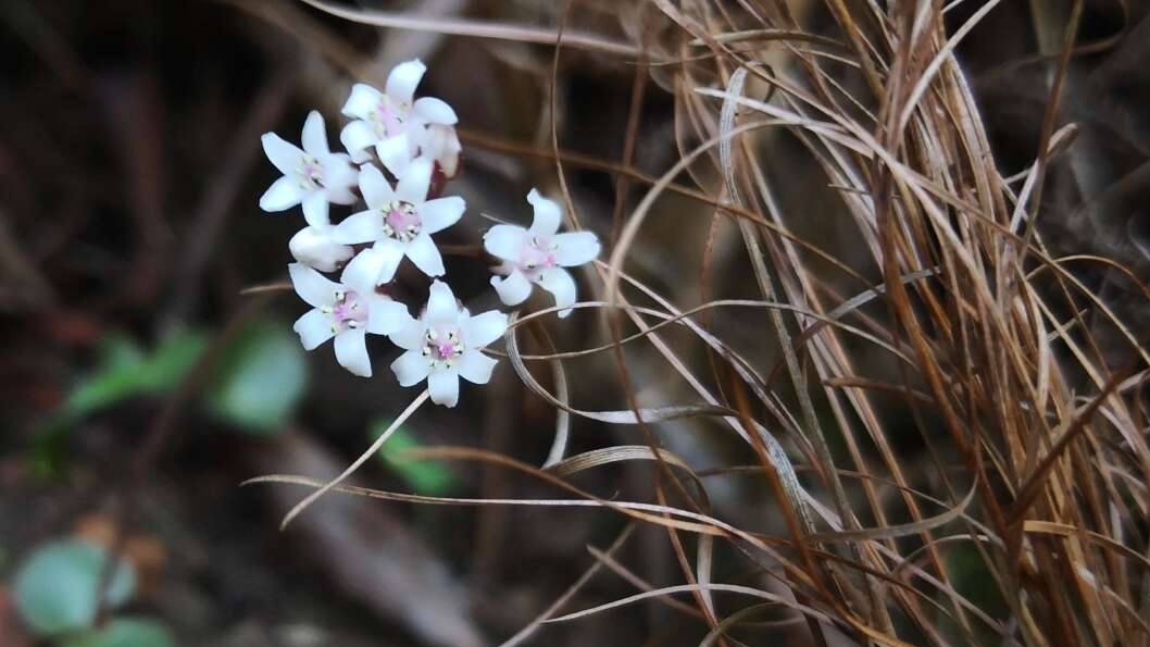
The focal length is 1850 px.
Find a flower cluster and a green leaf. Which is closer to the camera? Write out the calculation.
Flower cluster: pixel (400, 236), depth ≈ 15.2 cm
Green leaf: pixel (130, 374), depth ≈ 23.2 cm
Comparison: 15.2 < 23.2
Answer: flower cluster
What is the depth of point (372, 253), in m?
0.148
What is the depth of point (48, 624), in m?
0.215
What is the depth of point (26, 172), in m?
0.268
